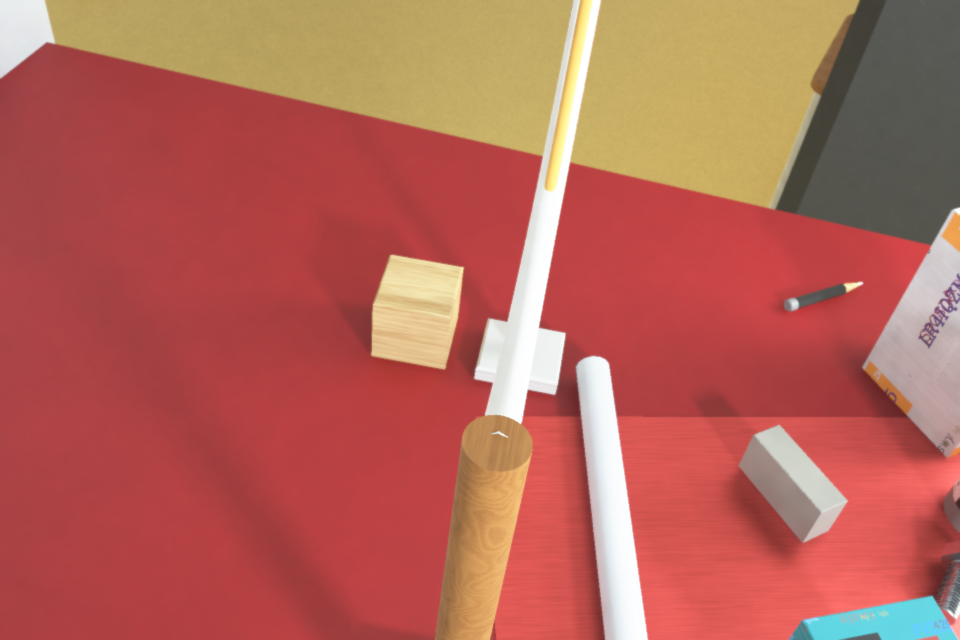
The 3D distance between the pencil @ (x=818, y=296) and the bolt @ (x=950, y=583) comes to 11 in.
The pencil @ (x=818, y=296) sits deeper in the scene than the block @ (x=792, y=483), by 7 in.
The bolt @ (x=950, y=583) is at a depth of 24 in.
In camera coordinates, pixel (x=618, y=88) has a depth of 111 in.
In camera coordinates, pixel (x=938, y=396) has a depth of 27 in.
